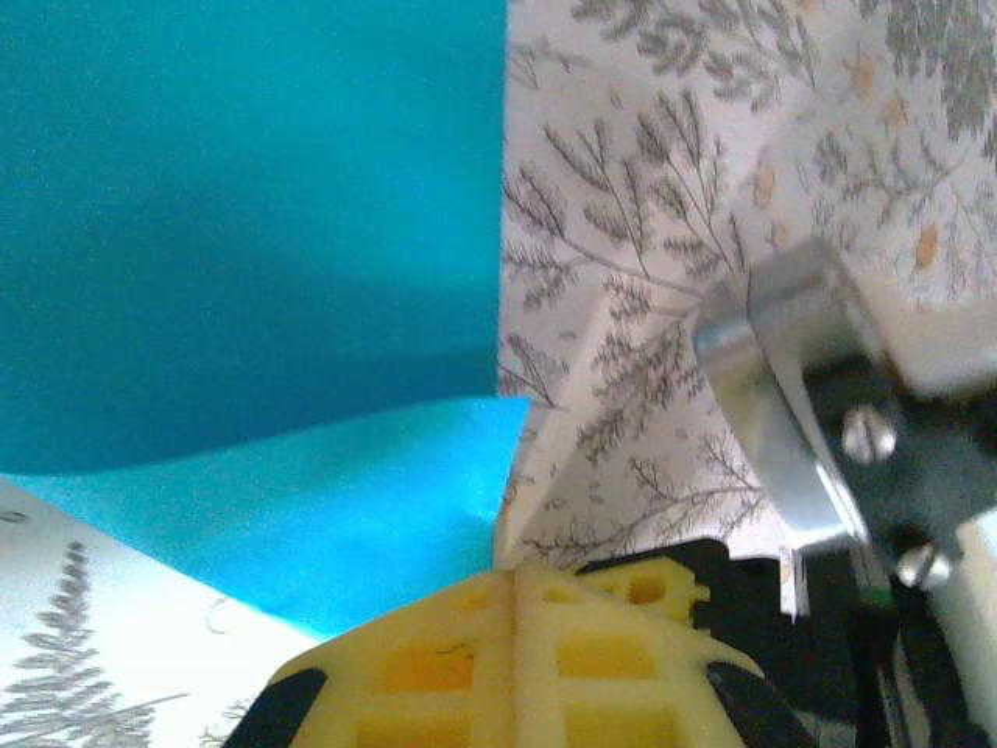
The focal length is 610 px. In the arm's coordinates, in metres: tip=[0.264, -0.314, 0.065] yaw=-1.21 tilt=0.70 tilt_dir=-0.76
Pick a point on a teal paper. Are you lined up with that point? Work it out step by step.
Teal paper: pixel (327, 525)
Where the gripper would land, going straight down: (391, 513)
Error right in the image ≈ -0.014 m
Error up in the image ≈ 0.001 m
Image right, in the arm's axes = (cos(yaw), sin(yaw)) = (cos(-1.21), sin(-1.21)) = (0.353, -0.936)
Image up, in the arm's axes = (-sin(yaw), cos(yaw)) = (0.936, 0.353)
Move = error right × image right + error up × image up = -0.014 × (0.353, -0.936) + 0.001 × (0.936, 0.353) = (-0.004, 0.013) m
Target = tip + move = (0.264, -0.314) + (-0.004, 0.013) = (0.260, -0.301) m
Length of the move = √((-0.004)² + 0.013²) = 0.014 m
Lined up (within 0.02 m)? 0.014 < 0.02, so yes
